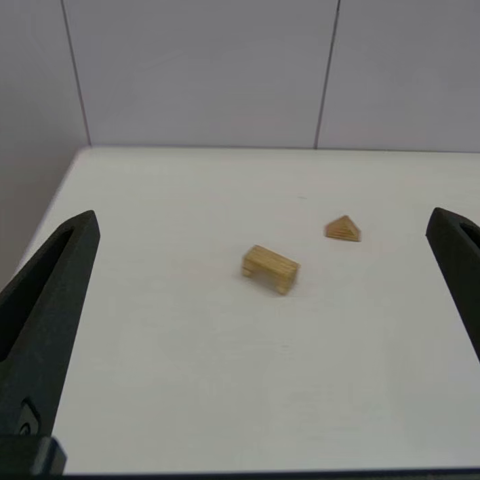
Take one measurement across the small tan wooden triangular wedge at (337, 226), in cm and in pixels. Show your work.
Actual size ≈ 4.4 cm
Endpoints: (326, 225), (359, 229)
Apparent size = √((359 - 326)² + (229 - 225)²) = 33 px
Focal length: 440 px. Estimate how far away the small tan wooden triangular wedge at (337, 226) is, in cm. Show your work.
Depth = focal length · actual size / apparent size = 440 · 4.4 / 33 = 58.7 cm
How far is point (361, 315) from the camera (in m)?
0.490
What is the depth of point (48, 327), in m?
0.084
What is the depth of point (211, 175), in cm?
69.5
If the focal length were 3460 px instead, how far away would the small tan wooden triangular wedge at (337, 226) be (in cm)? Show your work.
Depth = focal length · actual size / apparent size = 3460 · 4.4 / 33 = 461.3 cm
